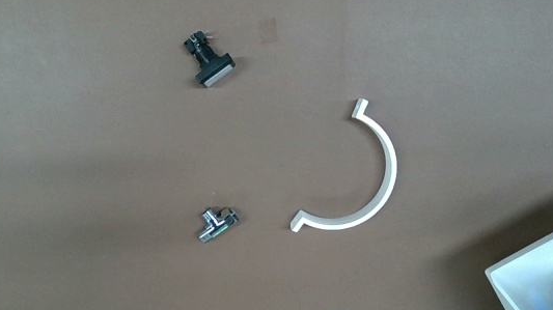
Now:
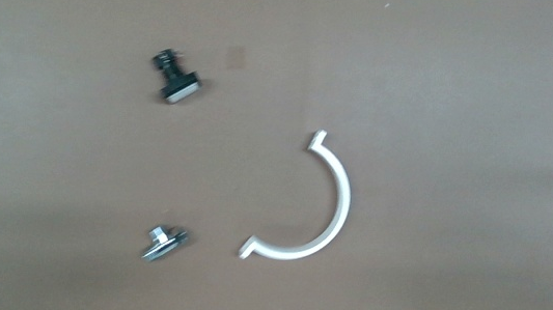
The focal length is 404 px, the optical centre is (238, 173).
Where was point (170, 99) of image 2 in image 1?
[206, 83]
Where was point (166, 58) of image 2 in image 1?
[197, 41]
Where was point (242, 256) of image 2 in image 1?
[293, 230]
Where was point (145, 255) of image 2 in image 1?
[200, 236]
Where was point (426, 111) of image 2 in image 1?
[477, 64]
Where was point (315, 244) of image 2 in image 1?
[365, 212]
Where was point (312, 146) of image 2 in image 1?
[355, 115]
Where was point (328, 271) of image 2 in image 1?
[379, 237]
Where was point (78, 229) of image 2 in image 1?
[133, 218]
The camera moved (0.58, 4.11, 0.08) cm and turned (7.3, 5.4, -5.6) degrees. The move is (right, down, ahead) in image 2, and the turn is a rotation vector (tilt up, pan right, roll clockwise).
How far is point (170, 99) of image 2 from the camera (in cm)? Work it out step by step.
Match in image 1: (206, 83)
Lens distortion: small
With the camera's turn undone = (206, 83) rotated by (-7.3, -5.4, 5.6) degrees = (175, 131)
Shift in y = 131 - 99 = 32 px
Pixels from centre = 131 - 173 = -42 px
Depth = (focal length * move down - pixels from centre * move ahead) / shift = (404 * 4.11 - (-42) * 0.08) / 32 = (1660.44 - (-3.36)) / 32 = 1663.8 / 32 = 52.0 cm
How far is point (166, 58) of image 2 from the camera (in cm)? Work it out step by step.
Match in image 1: (197, 41)
Lens distortion: small
With the camera's turn undone = (197, 41) rotated by (-7.3, -5.4, 5.6) degrees = (170, 90)
Shift in y = 90 - 58 = 32 px
Pixels from centre = 90 - 173 = -83 px
Depth = (focal length * move down - pixels from centre * move ahead) / shift = (404 * 4.11 - (-83) * 0.08) / 32 = (1660.44 - (-6.64)) / 32 = 1667.08 / 32 = 52.1 cm
